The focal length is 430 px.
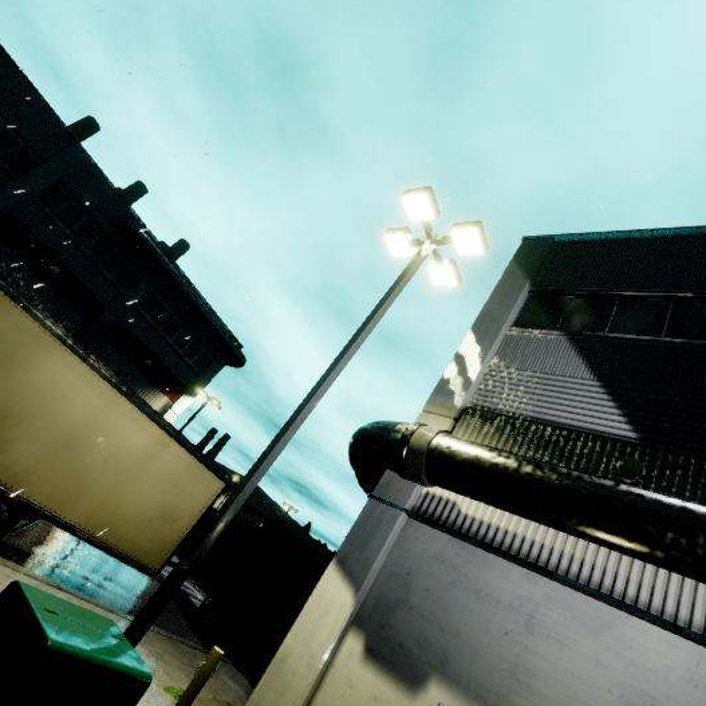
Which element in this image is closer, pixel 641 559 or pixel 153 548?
pixel 641 559

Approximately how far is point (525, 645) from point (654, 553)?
2.50 m

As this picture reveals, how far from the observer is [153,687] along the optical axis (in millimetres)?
7345

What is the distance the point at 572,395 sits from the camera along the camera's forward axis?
9457 mm

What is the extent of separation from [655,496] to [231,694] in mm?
9989

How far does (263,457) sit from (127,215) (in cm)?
2765

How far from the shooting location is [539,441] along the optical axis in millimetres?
9004

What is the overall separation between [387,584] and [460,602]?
4.73 ft

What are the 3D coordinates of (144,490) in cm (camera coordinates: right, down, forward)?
(-476, 318, 983)

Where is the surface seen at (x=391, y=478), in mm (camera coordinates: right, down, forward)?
(908, 2885, 9653)

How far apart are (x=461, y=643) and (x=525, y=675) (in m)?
1.05

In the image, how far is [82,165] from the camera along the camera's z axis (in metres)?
26.4

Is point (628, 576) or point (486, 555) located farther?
point (486, 555)

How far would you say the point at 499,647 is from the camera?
264 inches

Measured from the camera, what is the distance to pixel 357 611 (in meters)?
8.07

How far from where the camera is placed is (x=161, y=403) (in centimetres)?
3161

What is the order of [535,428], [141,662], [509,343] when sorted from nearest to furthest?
1. [141,662]
2. [535,428]
3. [509,343]

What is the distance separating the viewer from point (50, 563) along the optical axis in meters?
11.0

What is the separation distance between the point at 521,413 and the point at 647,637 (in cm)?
460

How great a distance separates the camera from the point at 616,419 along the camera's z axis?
8.62 m

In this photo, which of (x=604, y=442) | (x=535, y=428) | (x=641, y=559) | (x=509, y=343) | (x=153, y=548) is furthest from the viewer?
(x=509, y=343)

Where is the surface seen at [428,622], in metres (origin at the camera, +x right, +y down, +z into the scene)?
(1.35, 4.78, 7.42)

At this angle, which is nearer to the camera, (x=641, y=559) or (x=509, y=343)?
(x=641, y=559)
